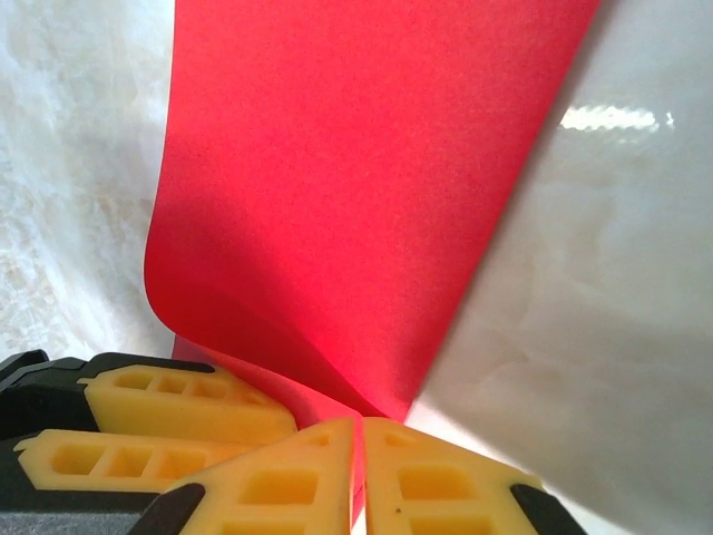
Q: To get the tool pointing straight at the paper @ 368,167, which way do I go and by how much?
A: 0.1 inches to the right; 2.1 inches up
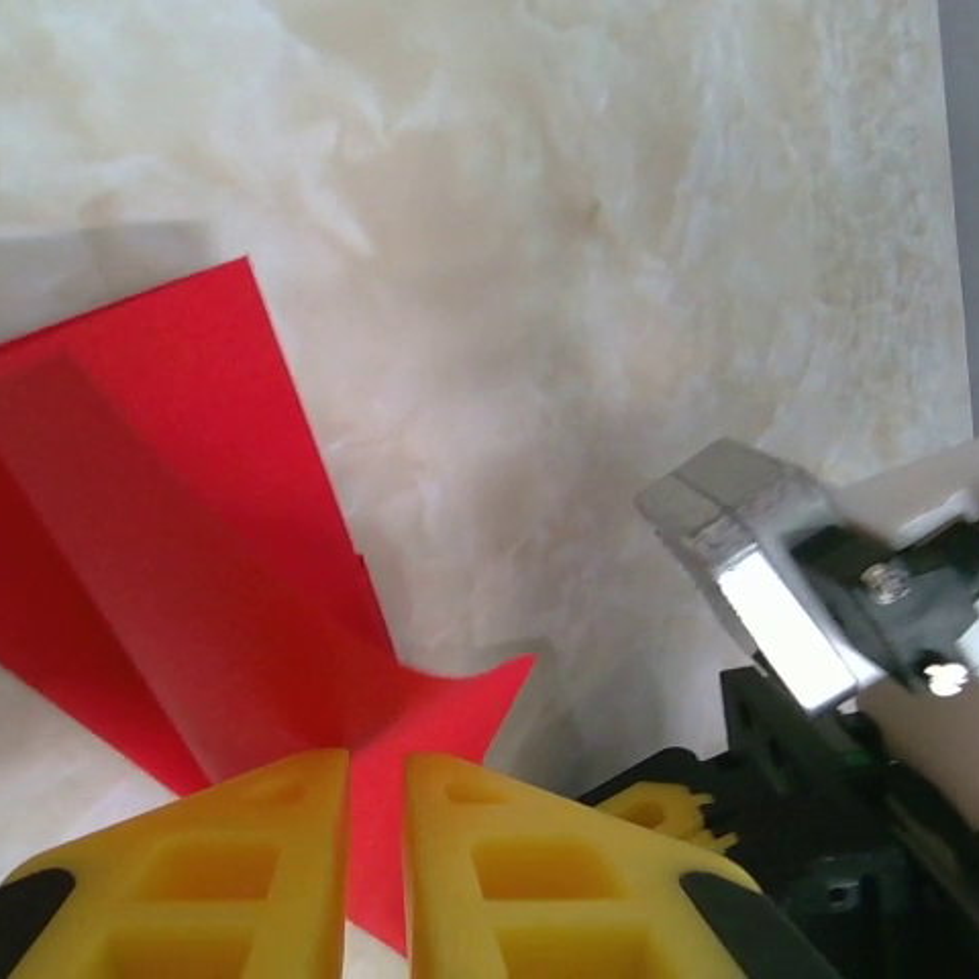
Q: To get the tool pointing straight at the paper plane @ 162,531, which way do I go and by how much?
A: 1.3 inches to the left; 0.5 inches up
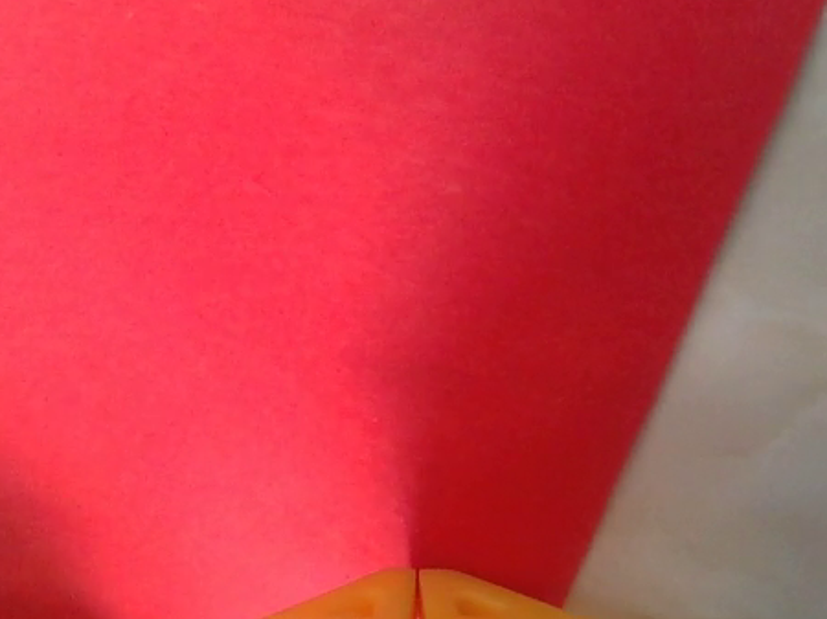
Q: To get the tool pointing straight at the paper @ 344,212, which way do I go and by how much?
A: 0.3 inches to the left; 2.0 inches up
